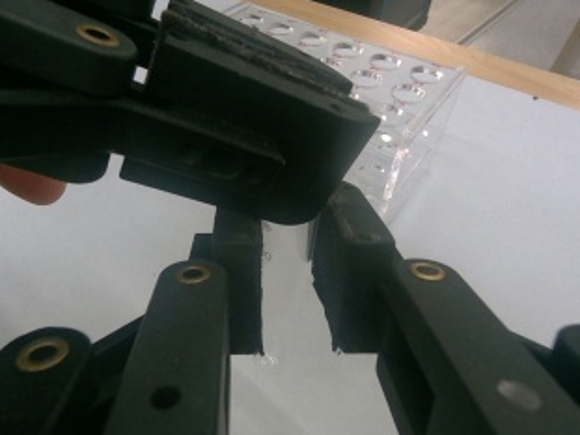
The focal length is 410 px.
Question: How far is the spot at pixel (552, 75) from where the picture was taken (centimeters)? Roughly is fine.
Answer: 42 centimeters

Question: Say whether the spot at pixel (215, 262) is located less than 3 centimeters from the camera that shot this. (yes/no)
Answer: no

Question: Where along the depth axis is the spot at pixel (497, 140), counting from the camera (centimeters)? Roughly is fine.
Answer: 31 centimeters

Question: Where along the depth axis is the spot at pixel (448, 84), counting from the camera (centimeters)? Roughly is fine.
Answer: 22 centimeters

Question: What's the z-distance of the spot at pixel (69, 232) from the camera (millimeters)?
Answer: 227 millimeters

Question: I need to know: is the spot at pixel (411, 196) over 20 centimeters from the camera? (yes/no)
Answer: yes

